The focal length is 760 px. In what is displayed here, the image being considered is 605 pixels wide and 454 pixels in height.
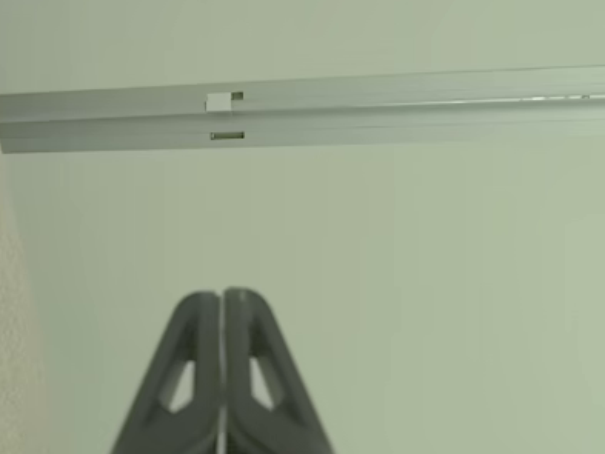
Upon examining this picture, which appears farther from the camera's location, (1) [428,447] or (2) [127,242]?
(1) [428,447]

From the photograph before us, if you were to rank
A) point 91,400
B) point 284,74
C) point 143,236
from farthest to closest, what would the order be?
1. point 91,400
2. point 143,236
3. point 284,74

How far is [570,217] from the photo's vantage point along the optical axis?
848mm

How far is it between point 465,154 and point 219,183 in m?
0.256

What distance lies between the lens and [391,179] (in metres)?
0.815

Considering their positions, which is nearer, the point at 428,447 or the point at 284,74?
the point at 284,74

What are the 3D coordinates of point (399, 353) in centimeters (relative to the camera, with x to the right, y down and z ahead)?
(11.7, 15.2, 92.8)

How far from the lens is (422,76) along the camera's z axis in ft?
2.488

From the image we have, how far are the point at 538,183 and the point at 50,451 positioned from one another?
0.574 m

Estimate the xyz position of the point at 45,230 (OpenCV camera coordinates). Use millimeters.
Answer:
(-289, 1, 821)

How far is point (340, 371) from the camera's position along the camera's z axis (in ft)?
3.081

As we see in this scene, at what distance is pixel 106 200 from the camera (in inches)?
31.83

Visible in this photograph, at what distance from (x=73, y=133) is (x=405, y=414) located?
54.4 cm

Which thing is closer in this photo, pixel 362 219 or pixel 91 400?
pixel 362 219

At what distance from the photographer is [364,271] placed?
869mm

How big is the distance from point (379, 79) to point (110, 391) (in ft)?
1.682

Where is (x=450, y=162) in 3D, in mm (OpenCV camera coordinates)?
(151, -67, 809)

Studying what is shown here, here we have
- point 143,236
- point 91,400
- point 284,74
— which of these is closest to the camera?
point 284,74

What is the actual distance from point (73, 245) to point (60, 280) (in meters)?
0.053

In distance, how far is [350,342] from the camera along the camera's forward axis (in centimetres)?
91.6

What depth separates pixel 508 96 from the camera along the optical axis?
774mm

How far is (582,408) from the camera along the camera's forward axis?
0.986 meters

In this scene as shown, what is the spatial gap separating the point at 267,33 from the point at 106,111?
0.179m
